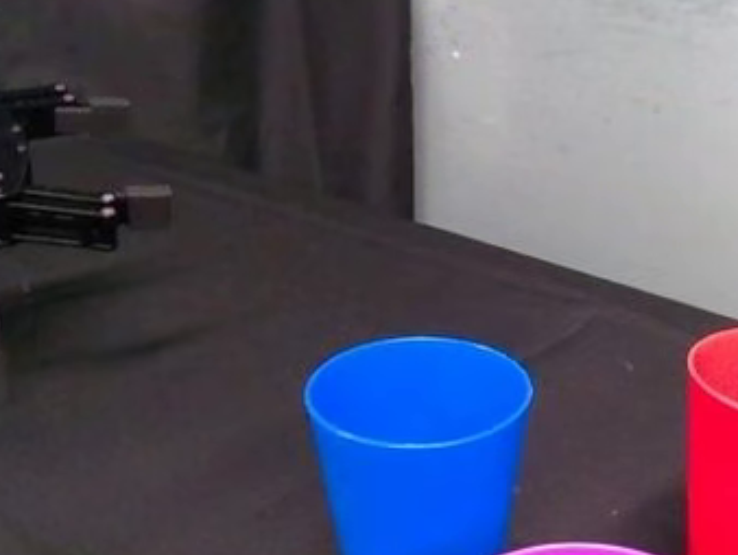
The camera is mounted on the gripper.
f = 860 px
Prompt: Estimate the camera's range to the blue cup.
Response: 21.5 centimetres

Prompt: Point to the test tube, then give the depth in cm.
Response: no test tube visible

